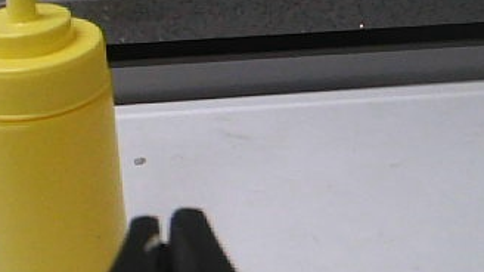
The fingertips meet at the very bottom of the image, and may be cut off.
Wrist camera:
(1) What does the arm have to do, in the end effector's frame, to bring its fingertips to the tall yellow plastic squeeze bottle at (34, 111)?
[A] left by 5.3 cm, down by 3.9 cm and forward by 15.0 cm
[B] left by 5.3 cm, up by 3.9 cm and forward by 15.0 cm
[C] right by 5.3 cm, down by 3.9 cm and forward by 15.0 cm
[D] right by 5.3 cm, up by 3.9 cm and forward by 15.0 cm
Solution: [A]
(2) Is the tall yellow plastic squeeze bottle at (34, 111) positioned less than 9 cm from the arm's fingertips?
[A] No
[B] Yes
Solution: [A]
